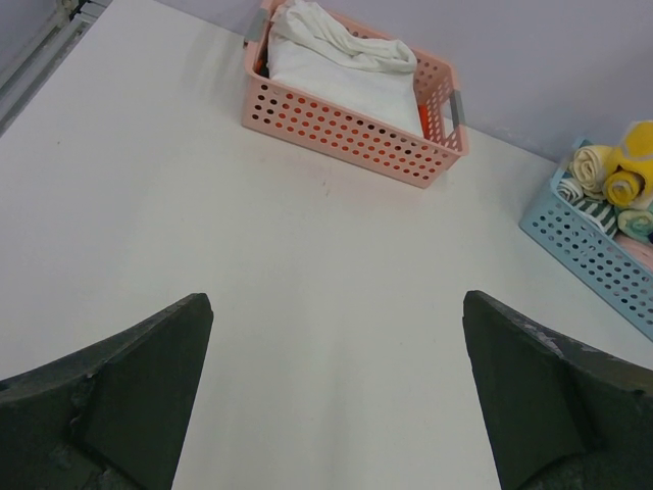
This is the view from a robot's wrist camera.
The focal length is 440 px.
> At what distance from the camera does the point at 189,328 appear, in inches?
5.0 in.
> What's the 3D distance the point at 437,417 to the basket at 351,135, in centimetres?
Somewhere around 34.0 cm.
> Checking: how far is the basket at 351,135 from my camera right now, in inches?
21.7 in.
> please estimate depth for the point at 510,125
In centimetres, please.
Looks like 75.1 cm.
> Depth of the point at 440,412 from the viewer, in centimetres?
Roughly 43.5 cm.
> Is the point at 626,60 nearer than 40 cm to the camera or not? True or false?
False.
